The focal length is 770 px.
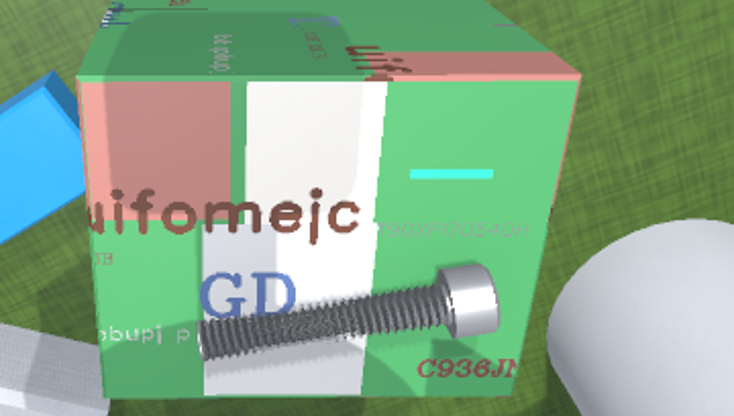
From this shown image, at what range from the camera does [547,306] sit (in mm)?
285

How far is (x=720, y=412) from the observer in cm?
21.5

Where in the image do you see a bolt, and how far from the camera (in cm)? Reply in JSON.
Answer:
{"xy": [437, 304], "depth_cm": 14.2}

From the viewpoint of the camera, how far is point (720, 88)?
10.04 inches

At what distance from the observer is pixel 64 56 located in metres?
0.210

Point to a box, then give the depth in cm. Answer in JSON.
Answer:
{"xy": [312, 172], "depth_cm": 13.4}

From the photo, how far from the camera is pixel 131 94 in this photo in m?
0.121

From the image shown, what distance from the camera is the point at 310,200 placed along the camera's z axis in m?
0.137
